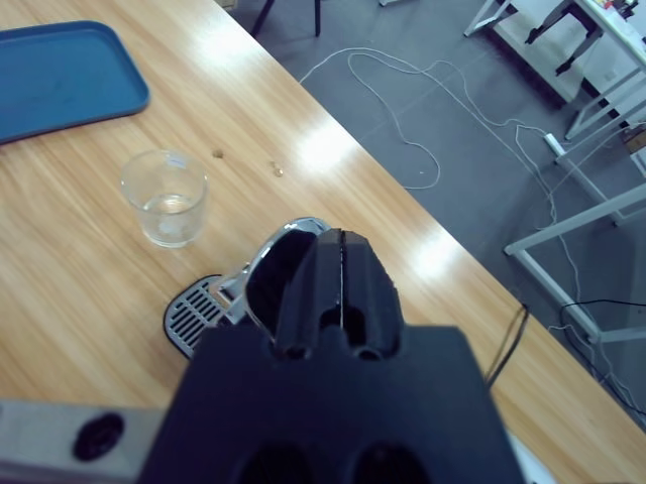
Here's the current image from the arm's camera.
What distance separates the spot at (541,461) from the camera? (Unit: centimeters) roughly 40.9 centimeters
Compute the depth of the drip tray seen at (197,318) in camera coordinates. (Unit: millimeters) roughly 296 millimeters
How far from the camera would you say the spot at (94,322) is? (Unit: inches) roughly 11.2 inches
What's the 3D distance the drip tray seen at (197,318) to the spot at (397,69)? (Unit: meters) roughly 2.227 meters
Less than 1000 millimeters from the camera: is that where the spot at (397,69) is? no
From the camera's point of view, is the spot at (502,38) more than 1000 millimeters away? yes
